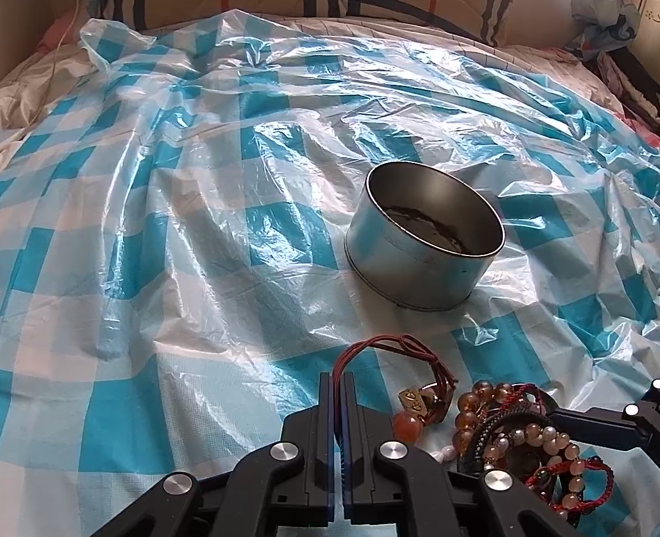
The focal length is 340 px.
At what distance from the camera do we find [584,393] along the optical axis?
16.5 cm

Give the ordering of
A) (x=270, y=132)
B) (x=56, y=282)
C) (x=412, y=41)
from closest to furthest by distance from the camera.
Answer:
(x=56, y=282) → (x=270, y=132) → (x=412, y=41)

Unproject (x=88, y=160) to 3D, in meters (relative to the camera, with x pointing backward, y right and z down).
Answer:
(-0.238, -0.213, -0.102)

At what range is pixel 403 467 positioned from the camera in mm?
69

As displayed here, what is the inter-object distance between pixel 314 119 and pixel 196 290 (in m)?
0.23

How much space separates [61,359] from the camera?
5.71 inches

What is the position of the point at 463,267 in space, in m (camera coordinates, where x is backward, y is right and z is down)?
(-0.181, 0.074, -0.001)

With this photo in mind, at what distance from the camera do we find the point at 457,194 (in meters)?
0.24

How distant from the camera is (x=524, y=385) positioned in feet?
0.51

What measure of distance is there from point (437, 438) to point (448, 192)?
0.564 ft

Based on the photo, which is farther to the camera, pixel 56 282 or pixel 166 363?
pixel 56 282

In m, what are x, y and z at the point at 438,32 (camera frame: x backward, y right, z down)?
(-0.680, 0.269, -0.600)

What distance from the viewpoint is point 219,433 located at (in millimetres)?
118

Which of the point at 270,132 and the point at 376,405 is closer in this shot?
the point at 376,405

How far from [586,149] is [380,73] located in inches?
14.37

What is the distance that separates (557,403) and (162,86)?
543mm

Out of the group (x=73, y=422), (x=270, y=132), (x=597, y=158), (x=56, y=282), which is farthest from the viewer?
(x=597, y=158)

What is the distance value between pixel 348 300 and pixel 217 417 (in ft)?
0.33

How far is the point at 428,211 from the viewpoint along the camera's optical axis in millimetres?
249

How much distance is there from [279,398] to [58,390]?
4.95 inches

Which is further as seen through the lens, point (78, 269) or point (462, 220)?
point (462, 220)

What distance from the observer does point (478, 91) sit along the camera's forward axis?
1.707ft

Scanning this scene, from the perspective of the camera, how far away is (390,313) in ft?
0.65
